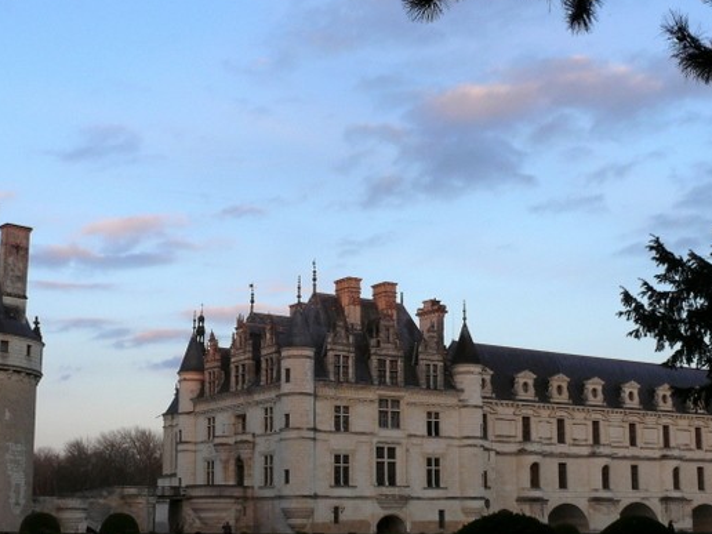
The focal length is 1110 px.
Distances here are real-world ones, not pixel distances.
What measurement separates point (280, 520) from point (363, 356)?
904 cm

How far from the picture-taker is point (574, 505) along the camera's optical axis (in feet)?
202

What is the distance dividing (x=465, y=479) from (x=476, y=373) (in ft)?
17.5

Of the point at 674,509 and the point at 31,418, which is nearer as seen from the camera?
the point at 31,418

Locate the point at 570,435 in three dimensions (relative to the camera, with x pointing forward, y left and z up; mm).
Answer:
(62197, -11987, -9408)

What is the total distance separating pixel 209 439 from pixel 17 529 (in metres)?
13.3

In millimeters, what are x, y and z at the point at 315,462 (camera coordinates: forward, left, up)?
(50489, 1850, -8909)

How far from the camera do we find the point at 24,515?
45.8 metres

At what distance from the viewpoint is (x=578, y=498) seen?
6149 cm

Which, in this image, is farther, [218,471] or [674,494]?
[674,494]

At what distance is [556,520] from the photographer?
201ft

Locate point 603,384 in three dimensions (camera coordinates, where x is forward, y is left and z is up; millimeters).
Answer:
(65662, -14594, -6915)

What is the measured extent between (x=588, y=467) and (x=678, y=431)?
759 centimetres

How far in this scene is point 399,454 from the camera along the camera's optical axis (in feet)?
175

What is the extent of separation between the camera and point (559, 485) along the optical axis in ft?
200

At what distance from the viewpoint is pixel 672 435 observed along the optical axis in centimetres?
6634

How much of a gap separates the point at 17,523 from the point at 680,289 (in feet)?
126

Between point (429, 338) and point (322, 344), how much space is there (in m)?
6.07

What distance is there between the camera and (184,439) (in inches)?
2298

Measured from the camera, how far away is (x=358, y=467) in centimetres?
5194

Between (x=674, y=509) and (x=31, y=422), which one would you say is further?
(x=674, y=509)
